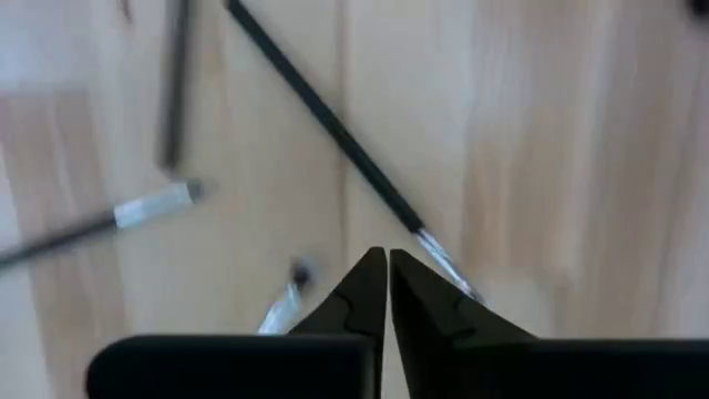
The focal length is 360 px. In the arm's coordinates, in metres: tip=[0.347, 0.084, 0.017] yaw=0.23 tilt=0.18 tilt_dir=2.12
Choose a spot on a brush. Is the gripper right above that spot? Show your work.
Brush: pixel (331, 126)
Spot straight below the gripper: (387, 238)
Offset right in the picture ~ -0.020 m
Offset up in the picture ~ 0.041 m
Picture right, in the arm's axes = (cos(yaw), sin(yaw)) = (cos(0.23), sin(0.23)) = (0.974, 0.228)
Picture up, in the arm's axes = (-sin(yaw), cos(yaw)) = (-0.228, 0.974)
Move = offset right * picture right + offset up * picture up = -0.020 * (0.974, 0.228) + 0.041 * (-0.228, 0.974) = (-0.029, 0.035) m
Target = tip + move = (0.347, 0.084) + (-0.029, 0.035) = (0.318, 0.119) m
Length of the move = sqrt((-0.029)**2 + 0.035**2) = 0.045 m
Lined up (within 0.02 m)? 0.045 >= 0.02, so no
